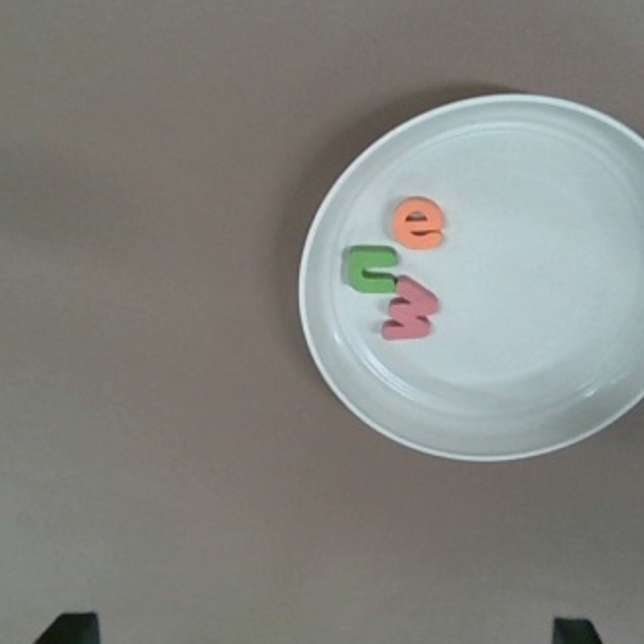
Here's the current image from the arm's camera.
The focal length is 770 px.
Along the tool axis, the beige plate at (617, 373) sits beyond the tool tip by 10in.
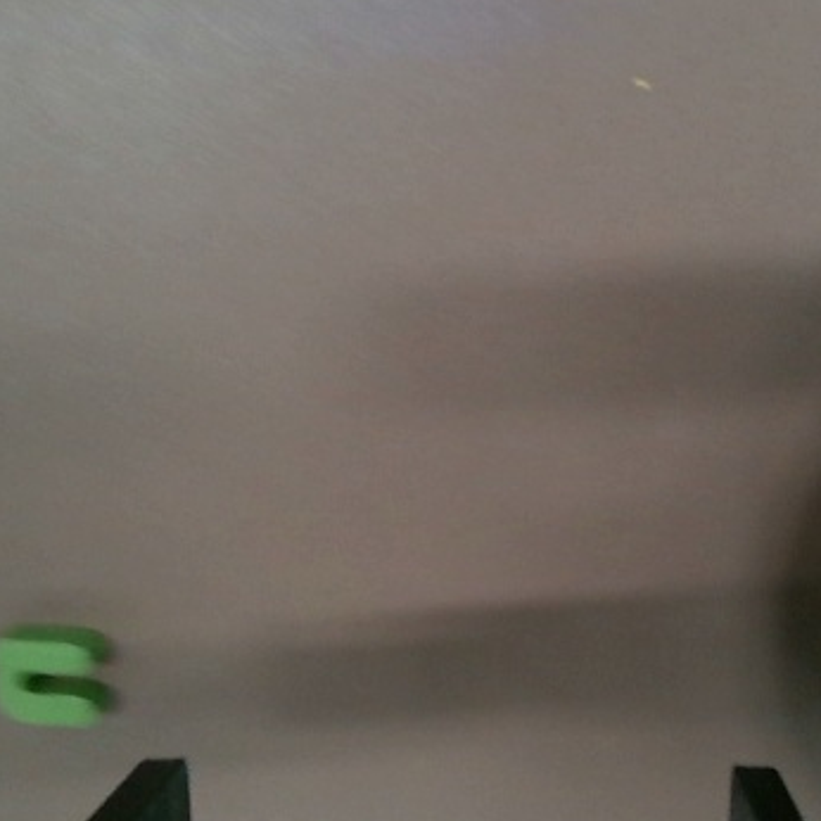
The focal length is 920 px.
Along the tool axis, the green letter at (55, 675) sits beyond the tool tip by 3in.
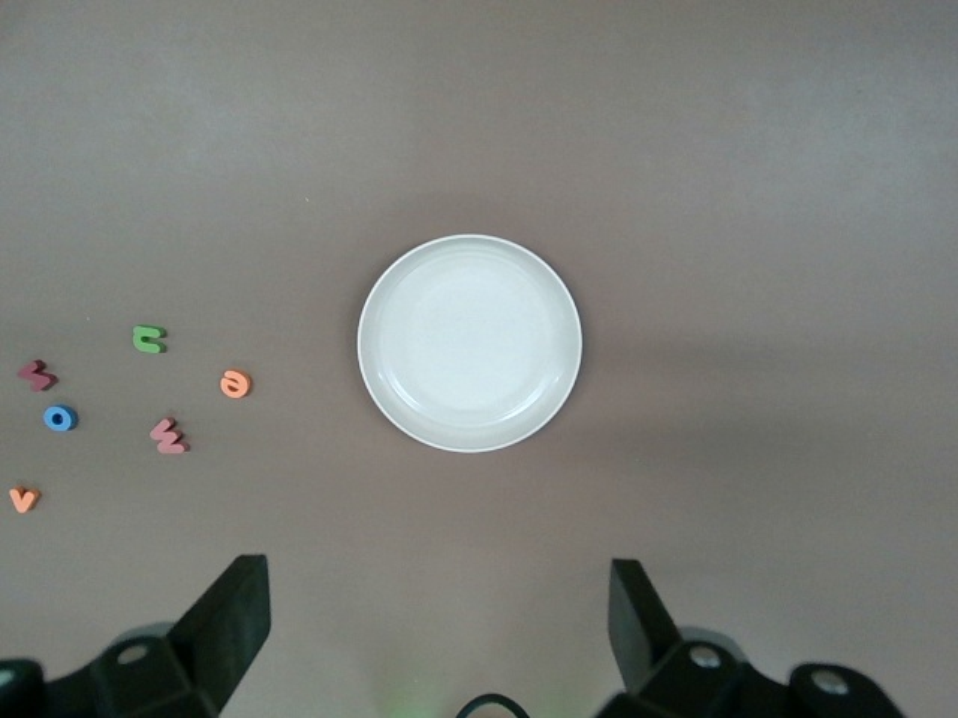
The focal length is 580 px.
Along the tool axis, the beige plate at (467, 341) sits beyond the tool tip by 15in.
